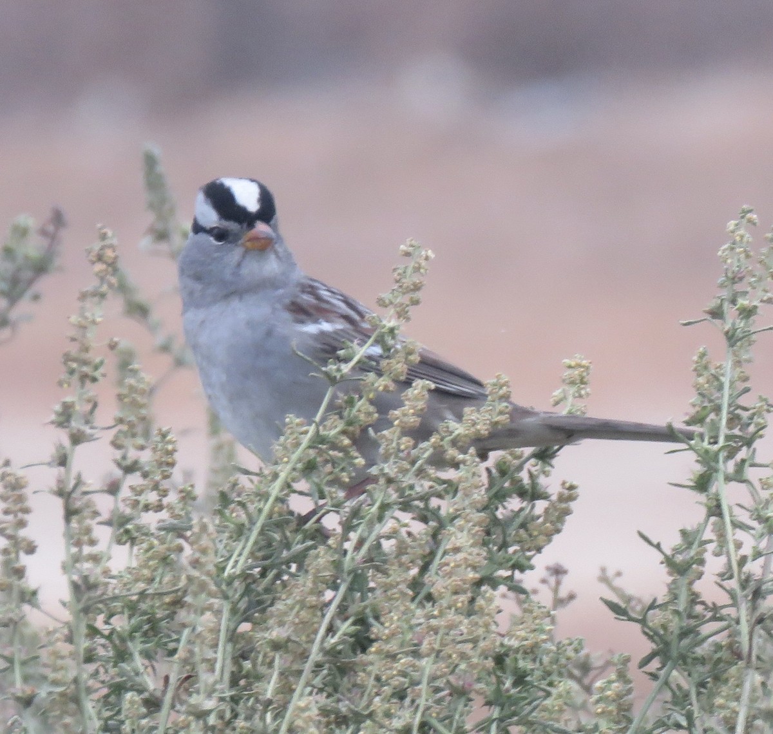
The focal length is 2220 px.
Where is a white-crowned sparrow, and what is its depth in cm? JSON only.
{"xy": [306, 328], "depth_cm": 62.7}
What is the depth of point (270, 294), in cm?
63.6
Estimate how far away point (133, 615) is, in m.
0.399
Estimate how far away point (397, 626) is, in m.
0.380
